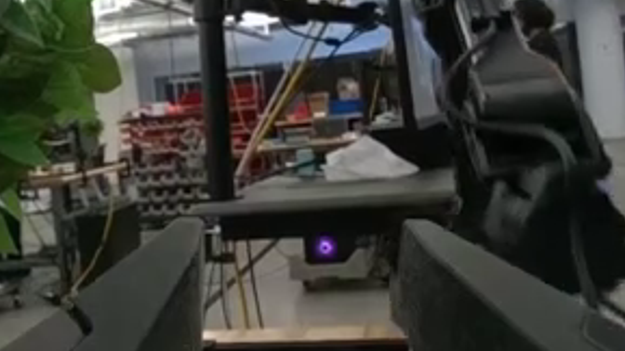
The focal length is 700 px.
Query: Based on this photo, what's the distance between the spot at pixel column 582, row 339 and the spot at pixel column 40, row 289?
[A] 13.3 feet
[B] 5.0 feet
[C] 8.1 feet
Result: A
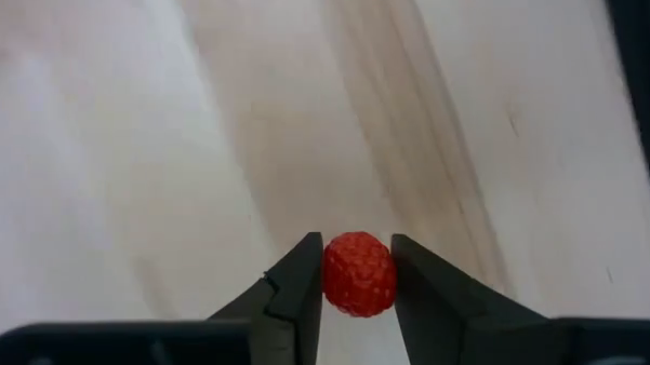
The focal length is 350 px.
Query: Based on this photo, what's the distance between the spot at pixel column 125, row 30 and the spot at pixel column 552, row 258?
[A] 0.3 feet
[B] 0.6 feet
Result: B
